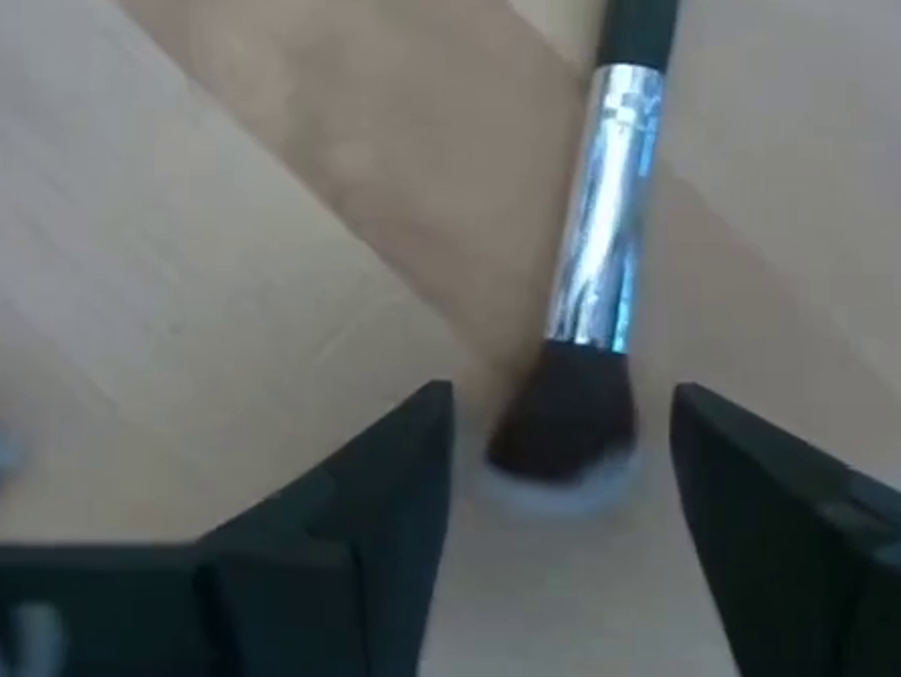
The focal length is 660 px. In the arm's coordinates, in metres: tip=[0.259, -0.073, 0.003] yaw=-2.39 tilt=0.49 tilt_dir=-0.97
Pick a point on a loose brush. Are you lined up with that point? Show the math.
Loose brush: pixel (598, 253)
Where the gripper would land: (568, 425)
Error right in the picture: about 0.005 m
Error up in the picture: about 0.028 m
Picture right, in the arm's axes = (cos(yaw), sin(yaw)) = (cos(-2.39), sin(-2.39)) = (-0.731, -0.683)
Picture up, in the arm's axes = (-sin(yaw), cos(yaw)) = (0.683, -0.731)
Move = error right * picture right + error up * picture up = 0.005 * (-0.731, -0.683) + 0.028 * (0.683, -0.731) = (0.015, -0.024) m
New position = tip + move = (0.259, -0.073) + (0.015, -0.024) = (0.274, -0.097) m
Length of the move = sqrt(0.015^2 + (-0.024)^2) = 0.028 m
Lined up (within 0.02 m)? 0.028 >= 0.02, so no
